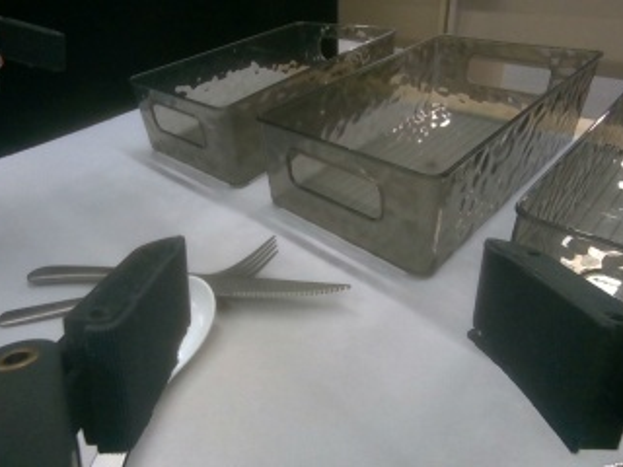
### what depth is pixel (168, 111) at
(in m)
0.389

### what depth is pixel (141, 376) at
(in m)
0.070

### what depth is pixel (146, 20) at
(in m)
0.646

### what depth is pixel (316, 429) at
(in m)
0.200

### what depth is pixel (458, 423) at
(in m)
0.199

### what depth is pixel (413, 152) at
(in m)
0.403

### What distance separates pixel (413, 152) from pixel (316, 429), in m?
0.280

